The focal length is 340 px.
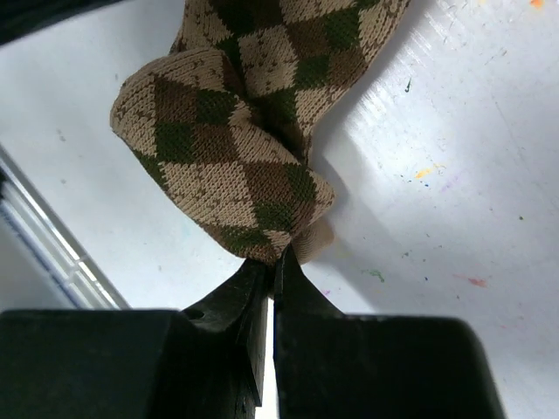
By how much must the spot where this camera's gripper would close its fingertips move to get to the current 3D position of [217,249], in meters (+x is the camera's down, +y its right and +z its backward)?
(0.006, -0.035, -0.050)

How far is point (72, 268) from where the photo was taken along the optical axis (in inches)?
12.24

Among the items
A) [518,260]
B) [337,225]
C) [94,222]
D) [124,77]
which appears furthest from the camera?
[94,222]

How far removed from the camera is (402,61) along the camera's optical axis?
0.369 ft

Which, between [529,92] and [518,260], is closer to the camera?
[529,92]

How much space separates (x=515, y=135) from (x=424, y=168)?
0.096 ft

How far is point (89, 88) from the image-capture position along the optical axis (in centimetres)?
19.9

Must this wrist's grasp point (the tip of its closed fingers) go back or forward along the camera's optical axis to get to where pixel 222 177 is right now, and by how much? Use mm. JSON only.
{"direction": "back", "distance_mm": 38}

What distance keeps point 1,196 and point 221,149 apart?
0.332 m

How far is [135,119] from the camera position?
0.109m

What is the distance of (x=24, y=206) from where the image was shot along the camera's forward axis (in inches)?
12.16

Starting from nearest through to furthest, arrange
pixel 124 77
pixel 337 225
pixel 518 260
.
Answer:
pixel 518 260 < pixel 337 225 < pixel 124 77

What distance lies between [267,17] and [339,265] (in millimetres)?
106

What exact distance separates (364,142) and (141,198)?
151 millimetres

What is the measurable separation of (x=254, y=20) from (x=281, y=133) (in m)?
0.040

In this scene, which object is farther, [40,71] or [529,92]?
[40,71]

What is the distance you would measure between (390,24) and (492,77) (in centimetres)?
3.4

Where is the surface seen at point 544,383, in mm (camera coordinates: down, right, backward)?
(69, 101, -133)

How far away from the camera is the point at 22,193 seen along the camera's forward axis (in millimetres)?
300

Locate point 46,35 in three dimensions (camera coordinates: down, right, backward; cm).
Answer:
(-10.1, -14.1, -19.9)

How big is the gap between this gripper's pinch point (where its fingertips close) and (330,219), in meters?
0.028

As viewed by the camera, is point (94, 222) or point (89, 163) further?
point (94, 222)

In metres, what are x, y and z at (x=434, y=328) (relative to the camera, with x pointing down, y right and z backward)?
(0.012, 0.014, -0.033)

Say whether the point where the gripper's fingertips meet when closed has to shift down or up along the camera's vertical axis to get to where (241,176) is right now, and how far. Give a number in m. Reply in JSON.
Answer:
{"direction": "up", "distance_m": 0.028}

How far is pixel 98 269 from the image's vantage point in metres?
0.292

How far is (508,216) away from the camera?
0.115m

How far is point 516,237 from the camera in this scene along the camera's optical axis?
4.59 inches
